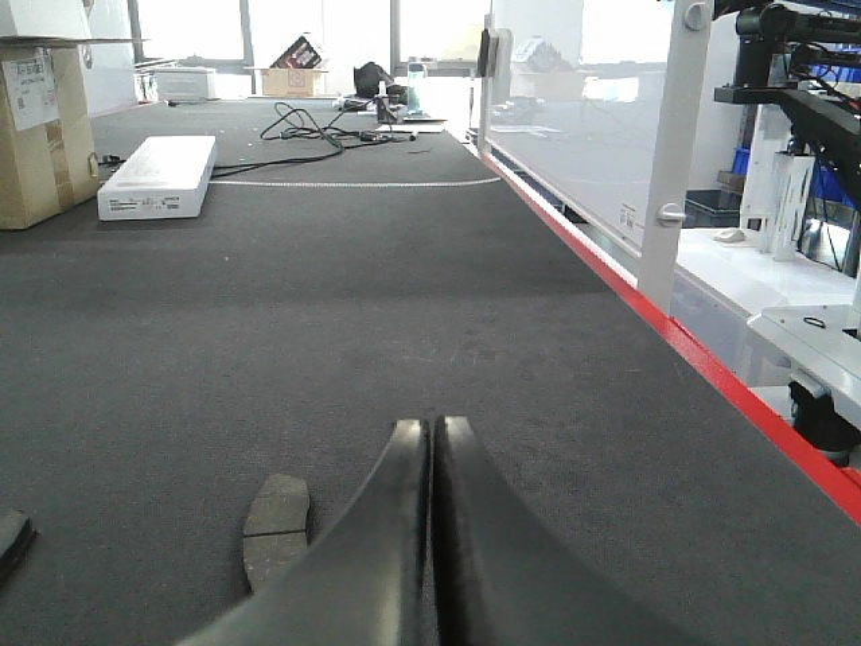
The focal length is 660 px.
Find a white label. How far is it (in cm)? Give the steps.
Location: (31, 88)
Edges: (25, 60), (38, 124)
Size in the image = sqrt((38 - 25)**2 + (124 - 60)**2) = 65 px
Real size ~ 8.8 cm
Distance = focal length * real size / size in the image = 660 * 8.8 / 65 = 89.4 cm
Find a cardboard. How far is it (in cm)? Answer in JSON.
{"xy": [49, 162], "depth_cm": 98.7}
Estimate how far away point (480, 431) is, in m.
0.473
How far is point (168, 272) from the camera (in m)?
0.786
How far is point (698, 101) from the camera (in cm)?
69.5
